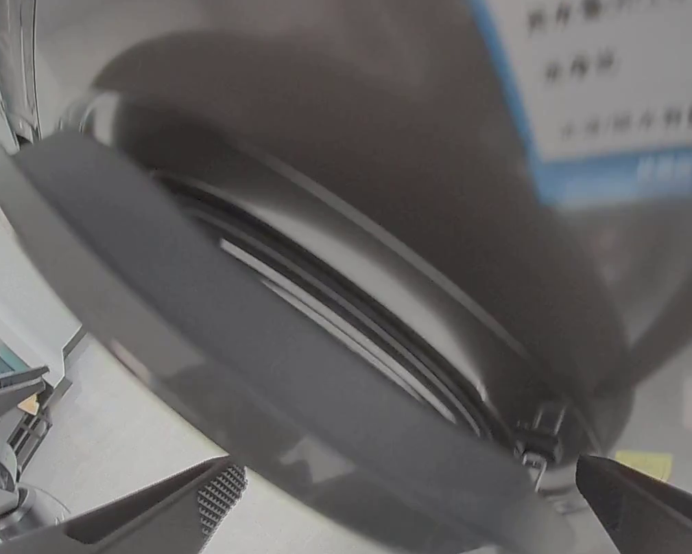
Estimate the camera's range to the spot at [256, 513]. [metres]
0.750 m
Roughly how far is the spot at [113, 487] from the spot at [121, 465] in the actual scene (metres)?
0.100 m
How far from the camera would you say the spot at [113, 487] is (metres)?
1.131 m
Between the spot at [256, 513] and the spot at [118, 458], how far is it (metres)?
0.908 m
